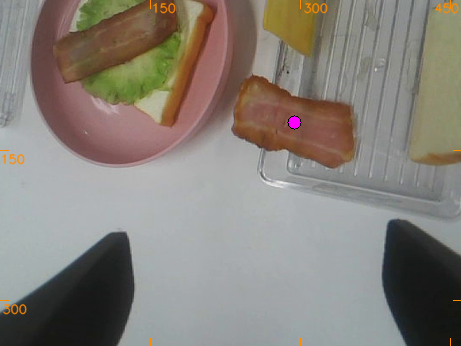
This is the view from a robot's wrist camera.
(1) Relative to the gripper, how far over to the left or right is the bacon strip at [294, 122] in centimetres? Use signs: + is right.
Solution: +3.5
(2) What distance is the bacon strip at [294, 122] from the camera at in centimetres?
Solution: 30.4
